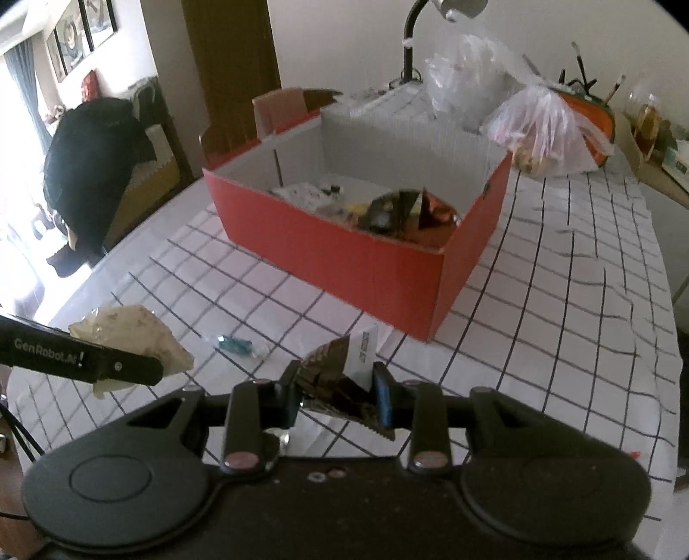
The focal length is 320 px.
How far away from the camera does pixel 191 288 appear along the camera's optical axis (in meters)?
0.35

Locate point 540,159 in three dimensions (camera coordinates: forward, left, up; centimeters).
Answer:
(41.8, -32.9, 21.9)

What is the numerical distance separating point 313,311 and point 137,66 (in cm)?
228.8

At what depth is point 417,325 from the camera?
26.0 centimetres

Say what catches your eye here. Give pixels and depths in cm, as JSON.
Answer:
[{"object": "dark foil packet", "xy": [332, 375], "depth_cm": 12.6}, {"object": "red box", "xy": [345, 254], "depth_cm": 24.6}]

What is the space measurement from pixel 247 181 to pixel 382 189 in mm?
186

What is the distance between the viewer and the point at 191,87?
166.6 centimetres

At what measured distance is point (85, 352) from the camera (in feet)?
0.35

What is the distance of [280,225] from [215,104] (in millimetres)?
2238

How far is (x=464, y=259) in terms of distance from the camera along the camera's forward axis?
26.1 centimetres

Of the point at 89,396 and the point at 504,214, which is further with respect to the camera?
the point at 504,214

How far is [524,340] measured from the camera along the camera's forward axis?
0.854ft

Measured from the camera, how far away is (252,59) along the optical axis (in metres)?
1.97

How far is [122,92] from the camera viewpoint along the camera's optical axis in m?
1.39

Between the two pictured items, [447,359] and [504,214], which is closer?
[447,359]

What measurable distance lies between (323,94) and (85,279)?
0.78m

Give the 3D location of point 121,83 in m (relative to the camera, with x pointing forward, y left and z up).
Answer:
(1.595, 1.628, 1.571)

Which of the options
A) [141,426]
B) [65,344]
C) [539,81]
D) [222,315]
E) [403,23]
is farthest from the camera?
[403,23]
